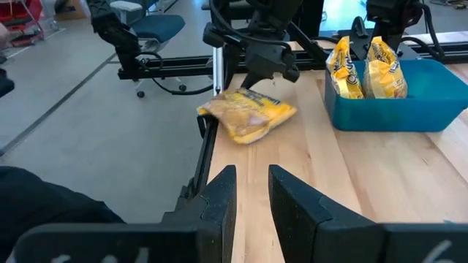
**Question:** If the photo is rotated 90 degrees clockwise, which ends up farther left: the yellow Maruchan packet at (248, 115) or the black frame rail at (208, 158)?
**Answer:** The black frame rail.

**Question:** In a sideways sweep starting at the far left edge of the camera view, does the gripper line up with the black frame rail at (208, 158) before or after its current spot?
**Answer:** Before.

